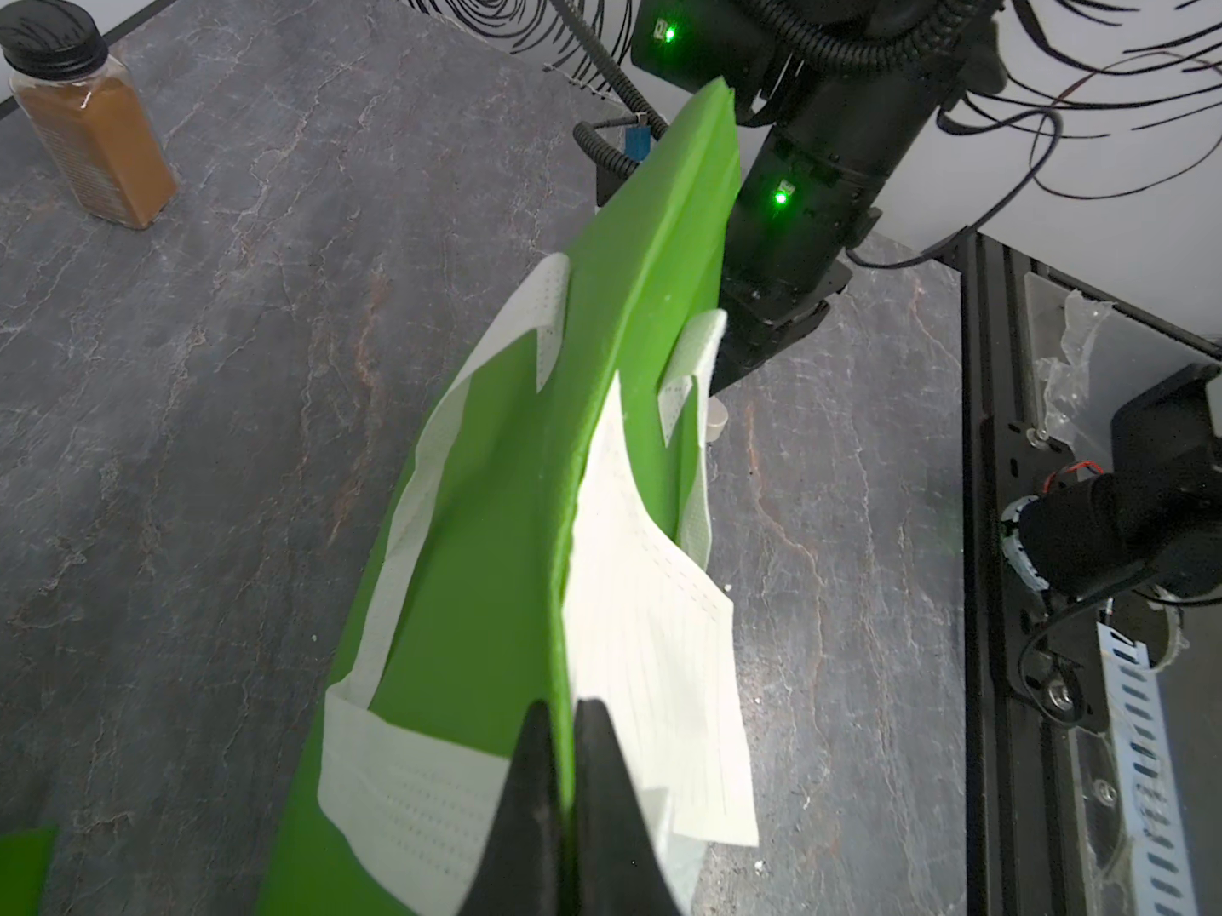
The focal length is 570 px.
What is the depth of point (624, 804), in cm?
7.1
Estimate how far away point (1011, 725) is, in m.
0.340
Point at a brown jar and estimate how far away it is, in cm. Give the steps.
Position in the image: (72, 83)
Opposite edges: (40, 138), (132, 82)
Size in pixels = √((132 - 40)² + (138 - 82)²) = 108 px
True size ≈ 5.6 cm
Depth = focal length × true size / size in pixels = 570 × 5.6 / 108 = 29.6 cm
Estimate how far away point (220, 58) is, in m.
0.444
